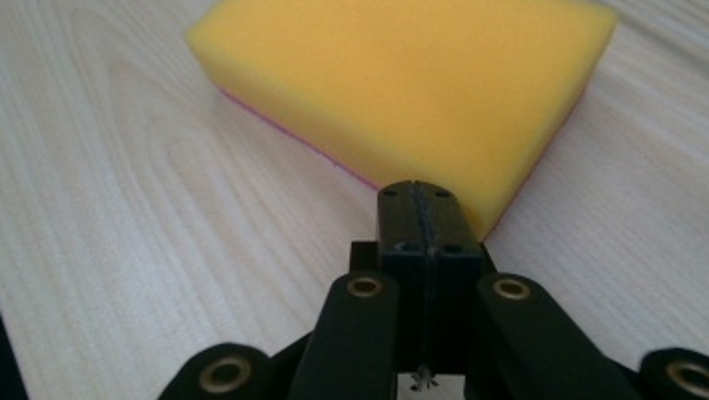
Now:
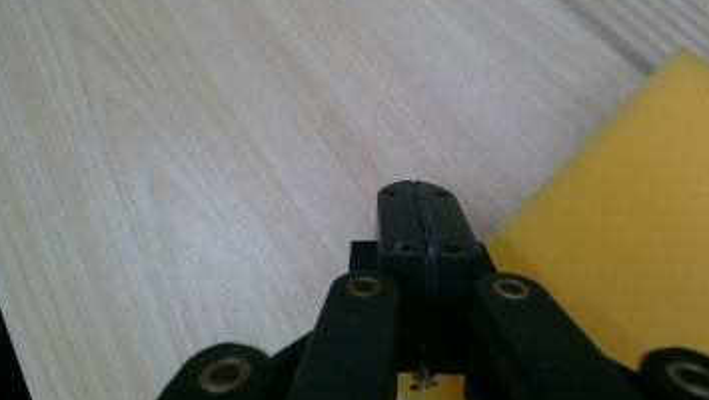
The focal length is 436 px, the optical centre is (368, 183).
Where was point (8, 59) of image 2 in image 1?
out of view
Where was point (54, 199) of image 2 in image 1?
[16, 85]
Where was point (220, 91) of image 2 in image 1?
out of view
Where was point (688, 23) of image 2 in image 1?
out of view
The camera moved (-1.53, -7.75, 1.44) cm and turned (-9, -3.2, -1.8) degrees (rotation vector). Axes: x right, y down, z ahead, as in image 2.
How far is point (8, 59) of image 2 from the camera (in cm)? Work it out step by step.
Same point in image 1: out of view, so can't triangulate
Depth by eye ≈ 18.5 cm
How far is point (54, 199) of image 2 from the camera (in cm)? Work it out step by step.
Same point in image 1: (16, 85)
Lens distortion: small
With the camera's turn undone = (16, 85) rotated by (9, 3.2, 1.8) degrees = (43, 5)
Disparity in y = 5 - 199 = -194 px
Pixels from centre = 5 - 183 = -178 px
Depth = (focal length · move down - pixels from centre · move ahead) / disparity = (436 · (-7.75) - (-178) · 1.44) / (-194) = (-3379 - (-256.32)) / (-194) = -3122.68 / (-194) = 16.1 cm
